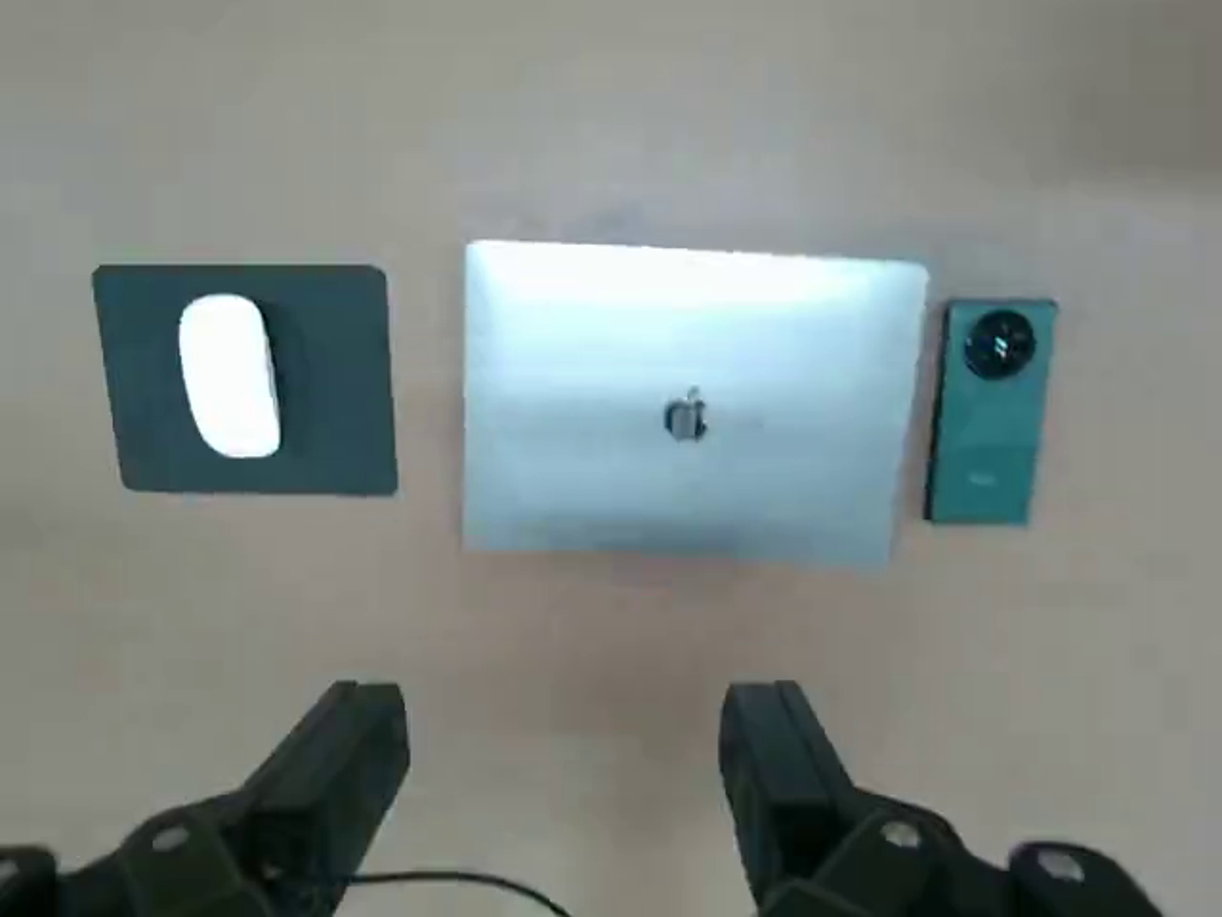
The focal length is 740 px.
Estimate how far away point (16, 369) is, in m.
0.53
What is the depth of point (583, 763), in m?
0.59
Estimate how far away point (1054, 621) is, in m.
0.55
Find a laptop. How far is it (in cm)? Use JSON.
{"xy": [688, 430], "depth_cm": 51.1}
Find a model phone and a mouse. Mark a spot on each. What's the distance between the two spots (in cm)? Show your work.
Model phone: pixel (990, 411), depth ~ 50.2 cm
Mouse: pixel (231, 373), depth ~ 50.6 cm
Difference across the image ~ 52.1 cm
Depth difference = 50.6 - 50.2 = 0.4 cm
Distance = sqrt(difference across the image**2 + depth difference**2) = sqrt(52.1**2 + 0.4**2) = 52.1 cm
